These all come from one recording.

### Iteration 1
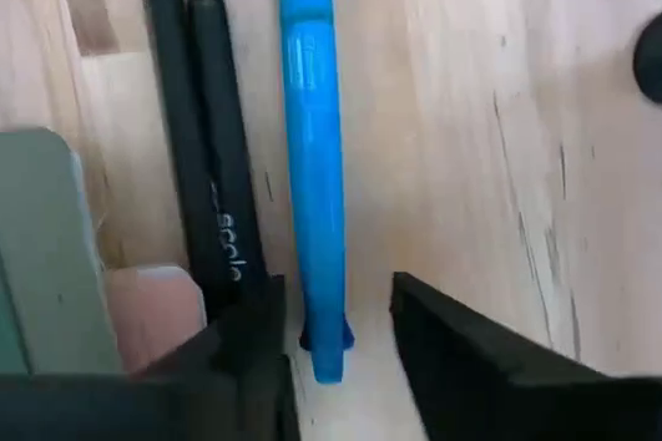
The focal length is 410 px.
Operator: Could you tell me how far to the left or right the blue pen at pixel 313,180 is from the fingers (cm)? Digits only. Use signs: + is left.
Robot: +0.7

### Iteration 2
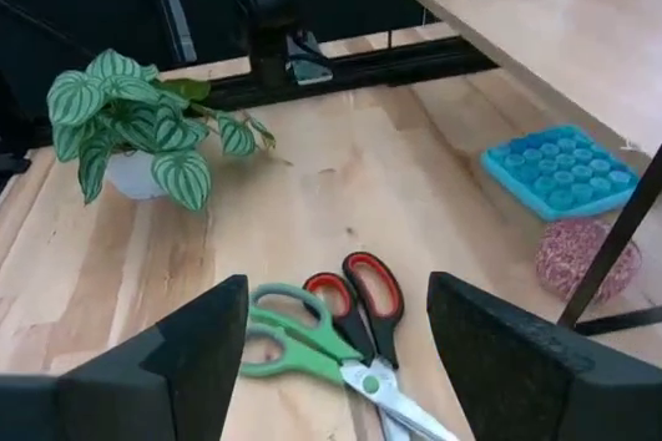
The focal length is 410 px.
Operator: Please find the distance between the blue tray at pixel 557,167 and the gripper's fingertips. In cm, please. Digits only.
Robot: 35.7
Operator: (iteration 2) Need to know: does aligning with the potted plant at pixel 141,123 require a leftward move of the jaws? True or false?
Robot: True.

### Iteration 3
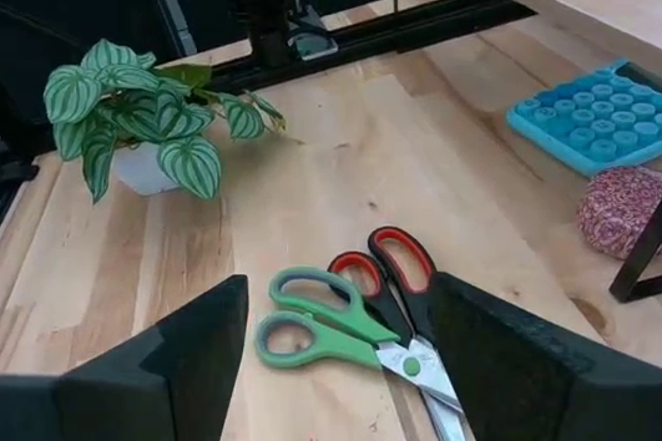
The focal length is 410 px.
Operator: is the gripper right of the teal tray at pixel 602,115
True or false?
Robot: False.

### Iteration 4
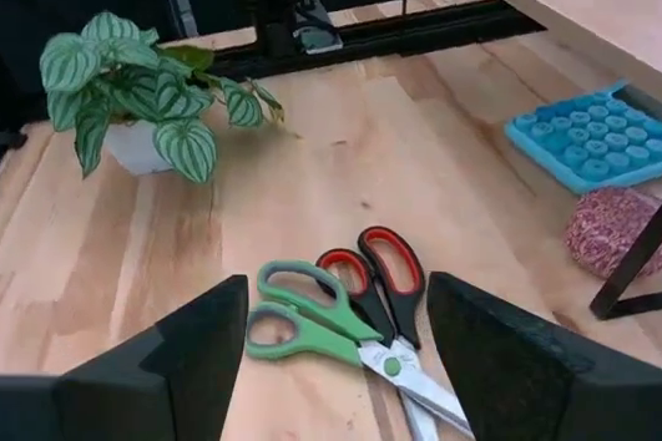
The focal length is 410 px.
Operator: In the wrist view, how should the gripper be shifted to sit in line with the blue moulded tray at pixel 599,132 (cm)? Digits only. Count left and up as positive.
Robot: (-24.7, +0.6)

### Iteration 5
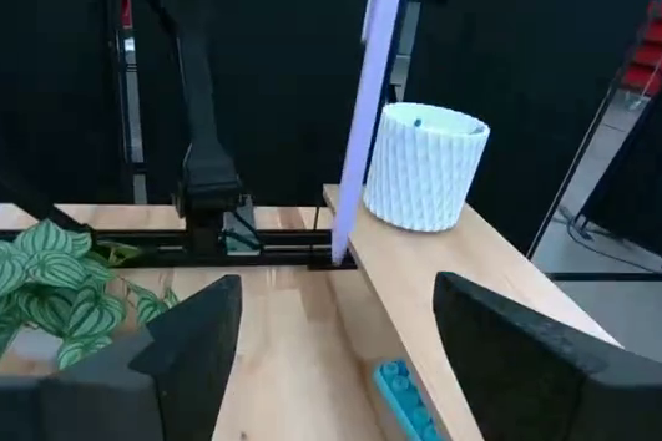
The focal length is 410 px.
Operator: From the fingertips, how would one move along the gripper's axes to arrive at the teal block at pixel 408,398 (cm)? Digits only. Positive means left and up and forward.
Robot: (-10.5, -26.7, +23.5)
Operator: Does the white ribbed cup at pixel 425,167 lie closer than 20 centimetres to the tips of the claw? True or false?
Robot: False.

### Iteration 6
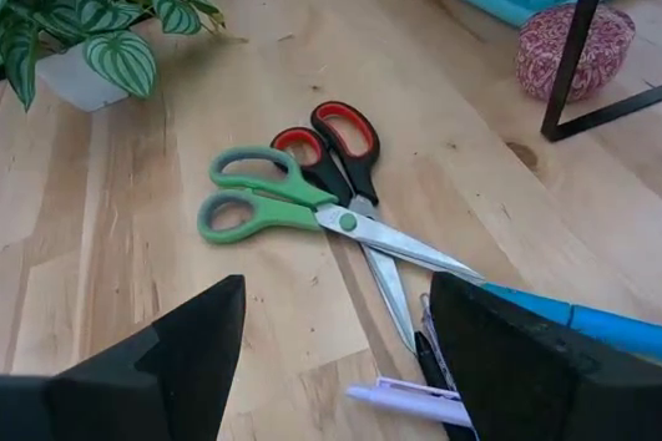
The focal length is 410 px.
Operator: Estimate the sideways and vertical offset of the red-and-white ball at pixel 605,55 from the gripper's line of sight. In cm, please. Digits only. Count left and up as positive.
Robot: (-17.1, +6.4)
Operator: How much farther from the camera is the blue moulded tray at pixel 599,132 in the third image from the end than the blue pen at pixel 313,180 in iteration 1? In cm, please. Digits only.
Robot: 24.4
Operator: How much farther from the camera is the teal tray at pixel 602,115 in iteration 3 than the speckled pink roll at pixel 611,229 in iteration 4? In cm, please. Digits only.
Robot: 7.8
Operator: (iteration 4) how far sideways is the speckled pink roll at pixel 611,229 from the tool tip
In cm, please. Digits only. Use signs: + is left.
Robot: -19.2
